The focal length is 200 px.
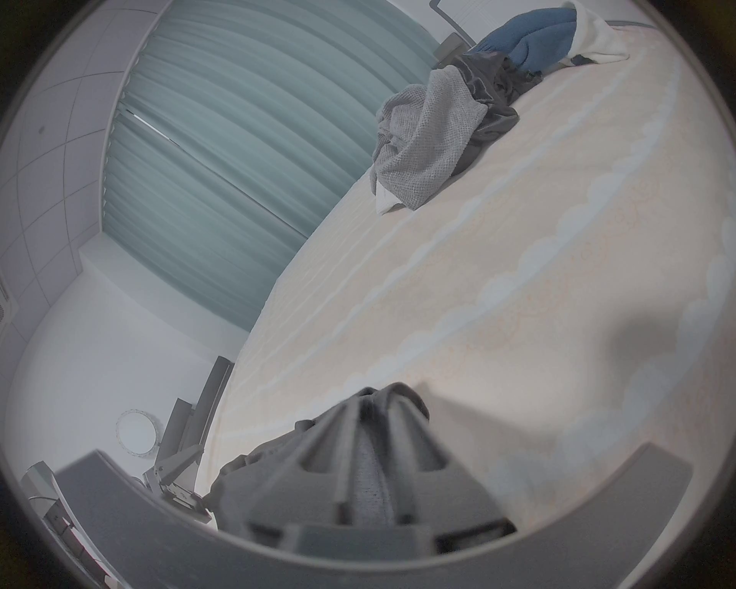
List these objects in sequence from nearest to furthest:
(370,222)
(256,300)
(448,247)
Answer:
(448,247), (370,222), (256,300)

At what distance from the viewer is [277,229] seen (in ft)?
4.815

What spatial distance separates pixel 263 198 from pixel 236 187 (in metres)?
0.247

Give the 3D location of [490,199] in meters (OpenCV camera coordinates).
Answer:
(0.091, -0.070, 0.124)

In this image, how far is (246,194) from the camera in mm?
1281

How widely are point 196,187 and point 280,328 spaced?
1704 millimetres

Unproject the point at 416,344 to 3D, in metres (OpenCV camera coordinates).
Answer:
(0.029, 0.029, 0.114)

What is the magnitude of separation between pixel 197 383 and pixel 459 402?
8.563ft

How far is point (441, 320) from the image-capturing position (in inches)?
4.30

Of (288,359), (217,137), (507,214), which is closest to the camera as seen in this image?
(507,214)

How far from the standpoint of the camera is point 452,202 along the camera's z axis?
0.529ft

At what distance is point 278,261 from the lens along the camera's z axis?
1654 mm

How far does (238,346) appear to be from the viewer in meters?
2.110

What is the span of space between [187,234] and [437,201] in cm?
220.9

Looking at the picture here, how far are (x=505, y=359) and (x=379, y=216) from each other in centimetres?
27.4

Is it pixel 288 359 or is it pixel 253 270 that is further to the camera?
pixel 253 270

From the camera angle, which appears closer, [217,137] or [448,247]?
[448,247]

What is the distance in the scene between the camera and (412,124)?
18.0 cm

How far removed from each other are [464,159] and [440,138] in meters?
0.033

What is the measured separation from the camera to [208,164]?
108.6 cm

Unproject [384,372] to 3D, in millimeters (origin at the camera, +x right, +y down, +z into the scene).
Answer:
(10, 49, 121)

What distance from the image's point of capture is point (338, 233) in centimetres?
49.3

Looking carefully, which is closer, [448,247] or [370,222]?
[448,247]
